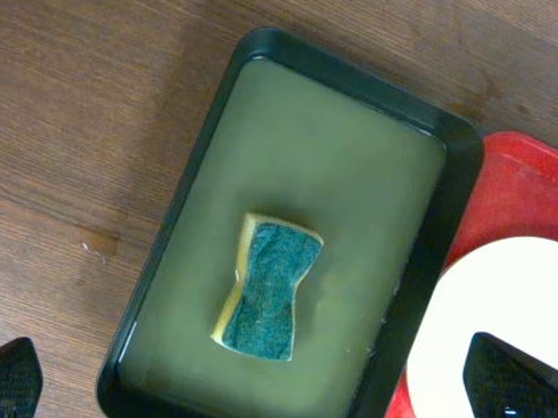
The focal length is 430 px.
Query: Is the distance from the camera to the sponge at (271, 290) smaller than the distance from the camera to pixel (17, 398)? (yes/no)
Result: No.
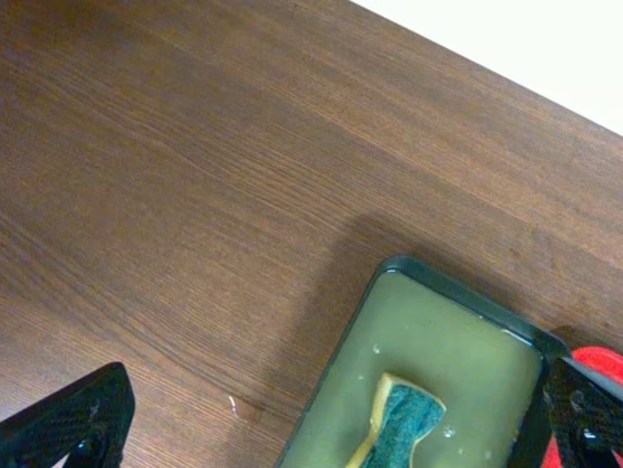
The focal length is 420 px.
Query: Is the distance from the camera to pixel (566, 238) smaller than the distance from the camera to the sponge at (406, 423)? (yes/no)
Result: No.
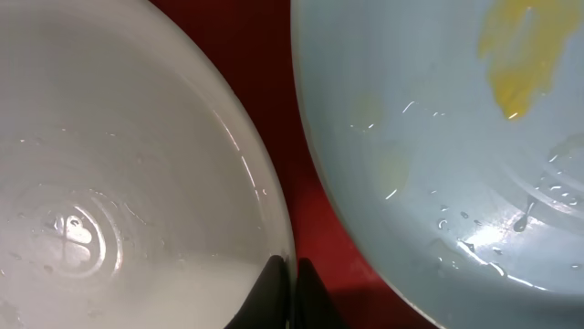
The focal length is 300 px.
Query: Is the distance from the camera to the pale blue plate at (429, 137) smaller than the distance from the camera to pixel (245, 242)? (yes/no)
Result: Yes.
